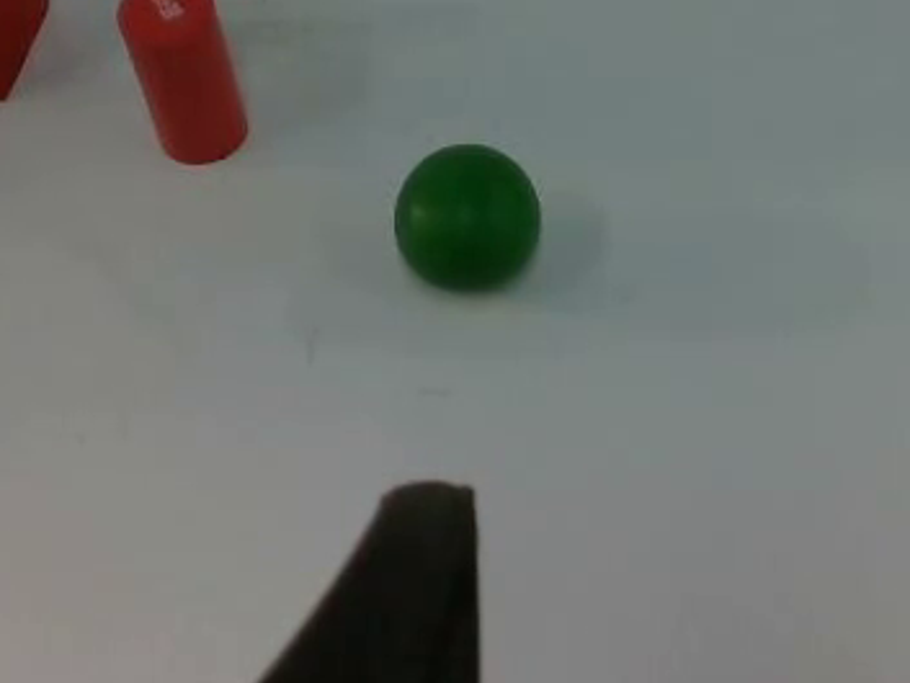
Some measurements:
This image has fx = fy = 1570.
If this photo were turned upside down, which would then appear higher in it: the green ball or the red cylinder at (166, 16)?
[A] the green ball
[B] the red cylinder
=> [A]
If the wrist camera were rolled a full turn about its viewing axis before the shot, which side of the green ball would the red cylinder at (166, 16) appear on, left or right?
[A] left
[B] right
=> [A]
From the viewpoint of someone facing the lens, which side is the green ball on when compared to the red cylinder at (166, 16), right or left?
[A] left
[B] right
=> [A]
With scissors working down from the picture's top, which of the red cylinder at (166, 16) or the green ball do they reach first?
[A] the green ball
[B] the red cylinder
=> [B]
